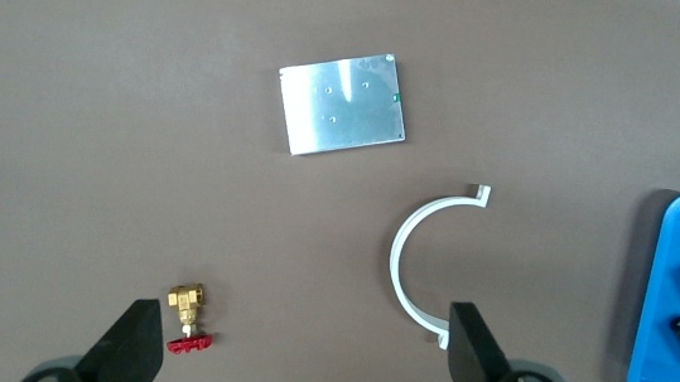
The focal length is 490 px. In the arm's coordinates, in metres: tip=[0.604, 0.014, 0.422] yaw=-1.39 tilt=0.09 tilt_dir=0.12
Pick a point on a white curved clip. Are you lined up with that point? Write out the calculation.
White curved clip: at (425, 320)
Where the gripper would land: (326, 196)
Gap right in the picture: about 0.115 m
Gap up in the picture: about -0.147 m
Picture right, in the arm's axes = (cos(yaw), sin(yaw)) = (cos(-1.39), sin(-1.39)) = (0.180, -0.984)
Picture up, in the arm's axes = (-sin(yaw), cos(yaw)) = (0.984, 0.180)
Move = gap right * picture right + gap up * picture up = 0.115 * (0.180, -0.984) + (-0.147) * (0.984, 0.180) = (-0.124, -0.140) m
New position = tip + move = (0.604, 0.014) + (-0.124, -0.140) = (0.480, -0.126) m
Length of the move = sqrt((-0.124)^2 + (-0.140)^2) = 0.187 m
Lined up (within 0.02 m)? 0.187 >= 0.02, so no
